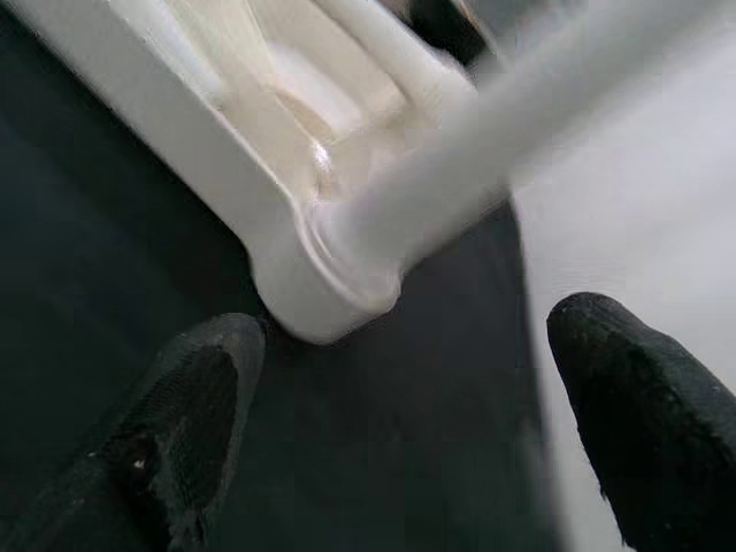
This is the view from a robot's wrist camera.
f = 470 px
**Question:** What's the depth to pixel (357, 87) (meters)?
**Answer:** Pixel (357, 87) sits about 0.373 m away.

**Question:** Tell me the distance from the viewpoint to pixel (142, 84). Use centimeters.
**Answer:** I'd estimate 20.4 cm.

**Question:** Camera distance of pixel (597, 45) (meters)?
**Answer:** Somewhere near 0.161 m.

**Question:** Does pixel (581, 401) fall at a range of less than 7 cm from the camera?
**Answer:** Nope

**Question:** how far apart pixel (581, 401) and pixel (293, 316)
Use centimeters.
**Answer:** Roughly 15.9 cm.

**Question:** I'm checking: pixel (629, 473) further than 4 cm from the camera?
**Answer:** Yep

